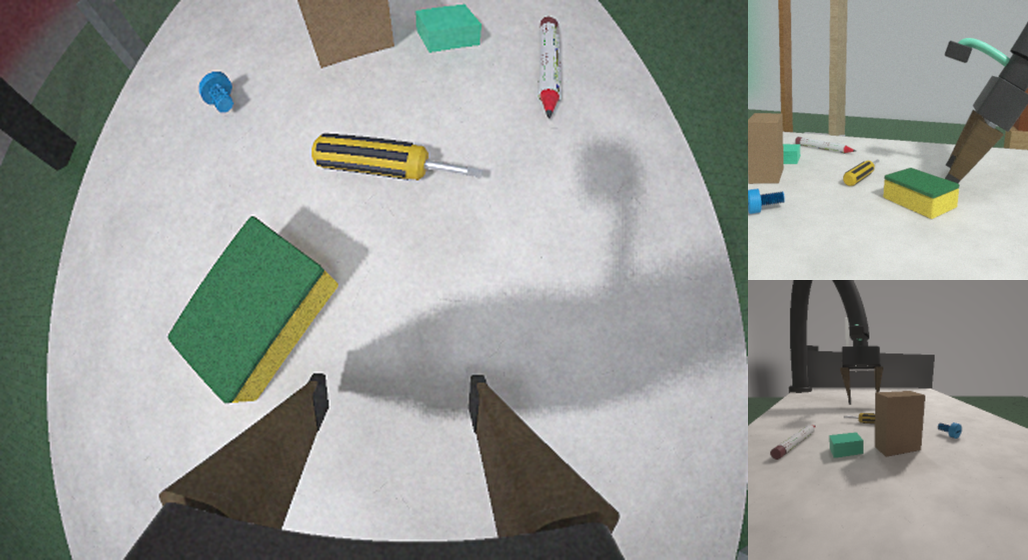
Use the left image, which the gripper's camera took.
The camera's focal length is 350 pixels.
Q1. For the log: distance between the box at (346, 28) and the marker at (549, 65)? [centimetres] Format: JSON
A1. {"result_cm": 16.6}

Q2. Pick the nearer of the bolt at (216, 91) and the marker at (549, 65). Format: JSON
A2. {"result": "marker"}

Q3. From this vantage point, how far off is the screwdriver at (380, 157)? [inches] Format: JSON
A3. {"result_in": 8.0}

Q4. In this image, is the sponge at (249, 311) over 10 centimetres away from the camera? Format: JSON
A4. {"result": true}

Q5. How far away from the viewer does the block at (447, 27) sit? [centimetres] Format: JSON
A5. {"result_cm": 23.0}

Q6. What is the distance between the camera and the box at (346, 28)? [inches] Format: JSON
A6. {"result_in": 9.1}

